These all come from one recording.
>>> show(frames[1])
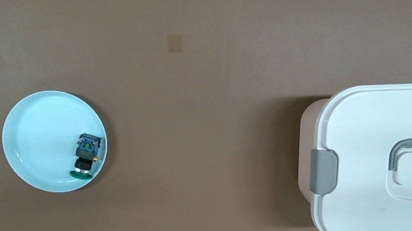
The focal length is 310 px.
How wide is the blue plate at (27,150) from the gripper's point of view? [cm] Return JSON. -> {"answer_cm": 18.7}
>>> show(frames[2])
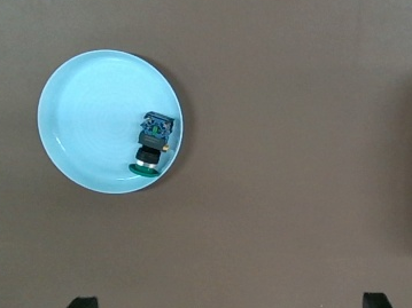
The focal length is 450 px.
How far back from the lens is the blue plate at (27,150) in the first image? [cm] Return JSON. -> {"answer_cm": 57.1}
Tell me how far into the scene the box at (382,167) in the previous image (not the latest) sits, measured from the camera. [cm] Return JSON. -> {"answer_cm": 44.9}
